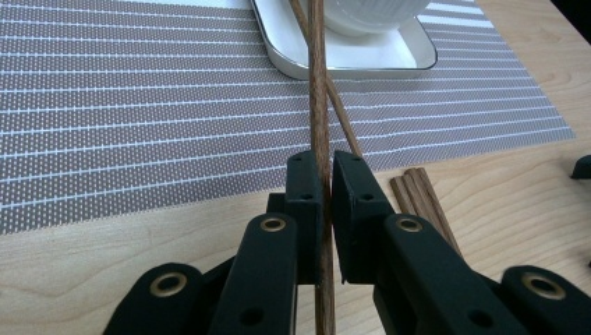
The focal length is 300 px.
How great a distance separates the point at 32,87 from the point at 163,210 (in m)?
0.097

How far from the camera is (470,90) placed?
275mm

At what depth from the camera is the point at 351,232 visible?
78 mm

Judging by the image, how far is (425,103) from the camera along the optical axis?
0.247 metres

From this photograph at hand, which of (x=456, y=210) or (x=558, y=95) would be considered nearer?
(x=456, y=210)

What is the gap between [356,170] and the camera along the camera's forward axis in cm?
9.3

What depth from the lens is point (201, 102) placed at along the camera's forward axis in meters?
0.184

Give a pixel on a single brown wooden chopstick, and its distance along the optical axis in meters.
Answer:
[318, 91], 0.112 meters

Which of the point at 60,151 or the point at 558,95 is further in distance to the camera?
the point at 558,95

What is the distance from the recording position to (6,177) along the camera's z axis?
13.6cm

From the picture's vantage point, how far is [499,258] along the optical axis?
0.648 feet

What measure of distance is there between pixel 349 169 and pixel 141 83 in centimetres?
14.6

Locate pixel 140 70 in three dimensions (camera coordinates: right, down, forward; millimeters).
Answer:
(-94, -59, 182)

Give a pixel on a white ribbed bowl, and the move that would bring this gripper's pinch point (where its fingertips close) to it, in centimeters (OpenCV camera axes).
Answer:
(370, 18), offset (4.2, -11.1, 9.7)

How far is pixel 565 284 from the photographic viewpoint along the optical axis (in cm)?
5.7

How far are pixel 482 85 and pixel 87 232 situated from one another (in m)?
0.328

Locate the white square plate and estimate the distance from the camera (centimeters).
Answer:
(410, 57), 26.5 centimeters

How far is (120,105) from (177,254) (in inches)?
3.56

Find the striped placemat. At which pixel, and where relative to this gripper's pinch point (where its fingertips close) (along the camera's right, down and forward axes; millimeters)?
(141, 105), offset (-97, -43, 58)

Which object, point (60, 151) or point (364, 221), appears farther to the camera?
point (60, 151)

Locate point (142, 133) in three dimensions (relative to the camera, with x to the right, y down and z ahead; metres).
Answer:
(-0.083, -0.019, 0.164)
